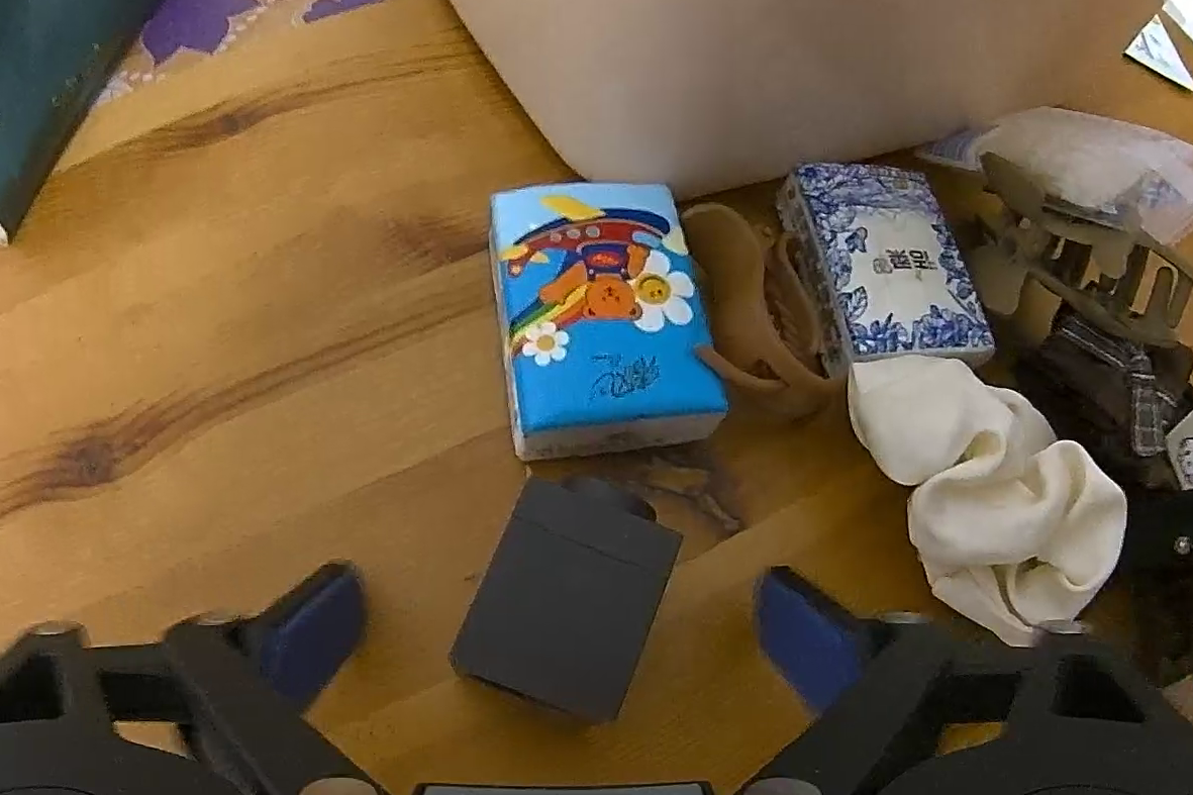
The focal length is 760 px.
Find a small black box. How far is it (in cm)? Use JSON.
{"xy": [564, 606], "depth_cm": 13.9}
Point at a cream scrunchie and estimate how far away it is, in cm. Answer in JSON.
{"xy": [999, 483], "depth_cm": 15.0}
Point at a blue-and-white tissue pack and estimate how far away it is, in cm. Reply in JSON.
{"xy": [887, 262], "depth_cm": 19.4}
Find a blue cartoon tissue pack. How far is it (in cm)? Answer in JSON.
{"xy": [604, 312], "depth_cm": 17.5}
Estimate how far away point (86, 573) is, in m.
0.16
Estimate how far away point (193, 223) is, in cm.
20.6
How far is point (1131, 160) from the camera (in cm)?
15.5
